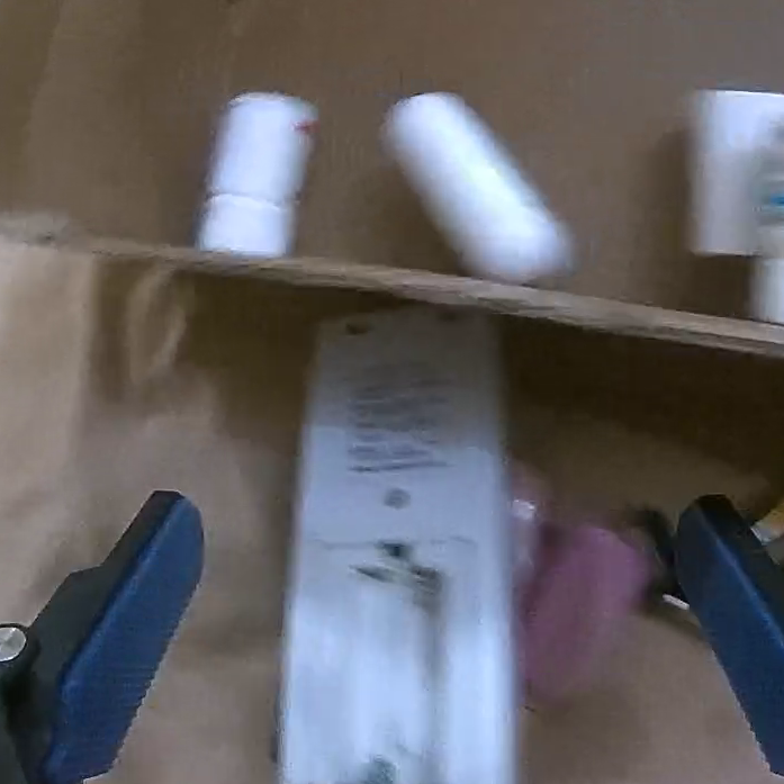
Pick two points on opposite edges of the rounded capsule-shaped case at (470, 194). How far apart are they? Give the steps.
True size ≈ 2.5 cm
Opposite edges: (433, 223), (514, 161)
Size in the image = √((514 - 433)² + (223 - 161)²) = 102 px
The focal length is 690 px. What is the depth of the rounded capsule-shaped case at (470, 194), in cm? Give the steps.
Distance from the camera = focal length × true size / size in the image = 690 × 2.5 / 102 = 16.9 cm
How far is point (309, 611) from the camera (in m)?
0.128
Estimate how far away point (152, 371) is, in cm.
19.5
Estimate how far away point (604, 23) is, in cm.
18.7
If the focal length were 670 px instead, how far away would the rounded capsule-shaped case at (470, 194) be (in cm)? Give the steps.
Distance from the camera = focal length × true size / size in the image = 670 × 2.5 / 102 = 16.4 cm
